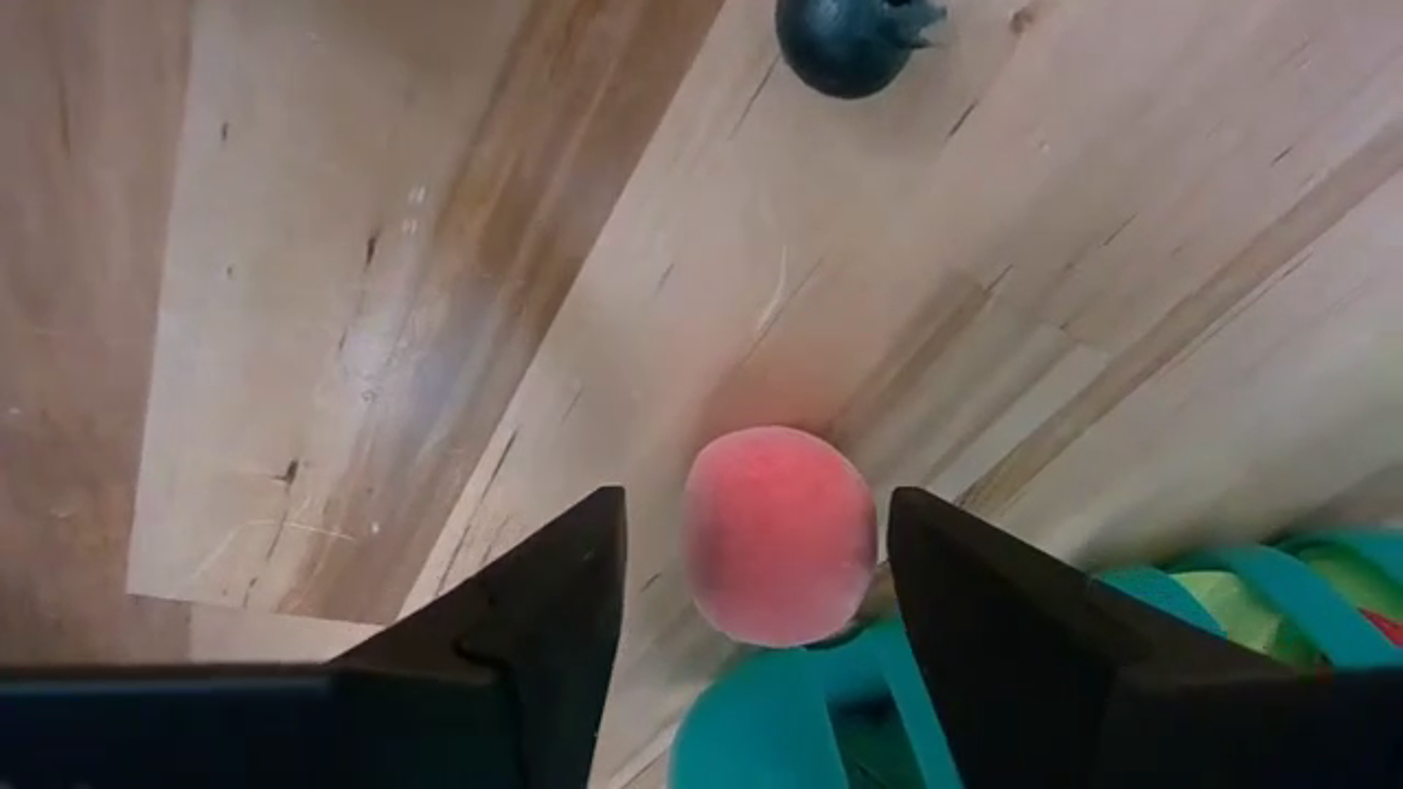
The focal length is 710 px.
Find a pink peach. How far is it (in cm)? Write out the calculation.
Location: (781, 533)
Endpoints: (781, 426), (781, 647)
Size in the image = 647 - 426 = 221 px
Physical size: about 3.3 cm
Distance = focal length * physical size / size in the image = 710 * 3.3 / 221 = 10.6 cm
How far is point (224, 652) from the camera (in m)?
0.138
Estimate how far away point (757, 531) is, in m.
0.099
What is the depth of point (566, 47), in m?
0.072
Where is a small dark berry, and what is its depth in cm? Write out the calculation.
Location: (851, 33)
Endpoints: (781, 50), (921, 50)
Size in the image = 921 - 781 = 140 px
Physical size: about 1.4 cm
Distance = focal length * physical size / size in the image = 710 * 1.4 / 140 = 7.1 cm
